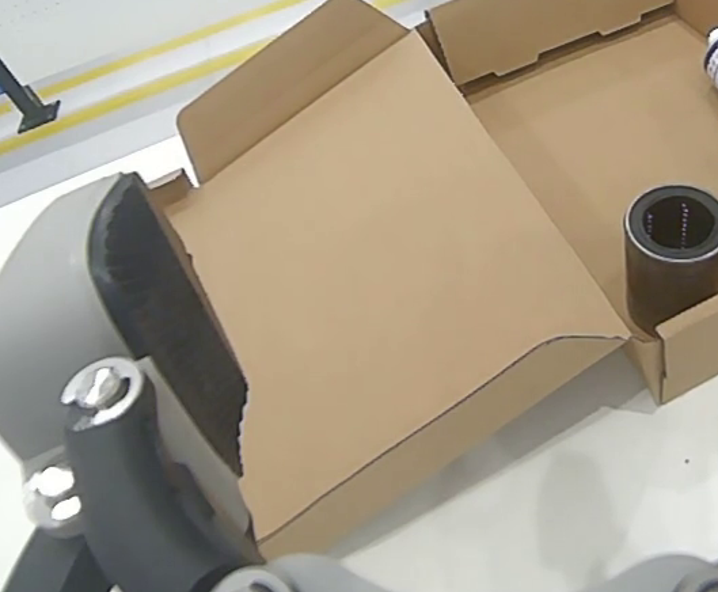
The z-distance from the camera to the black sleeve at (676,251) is 28 centimetres.
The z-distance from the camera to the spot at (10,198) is 221 centimetres.
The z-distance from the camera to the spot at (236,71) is 49 centimetres.
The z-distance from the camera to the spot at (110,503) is 8 centimetres.
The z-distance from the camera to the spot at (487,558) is 31 centimetres.
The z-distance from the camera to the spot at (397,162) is 41 centimetres.
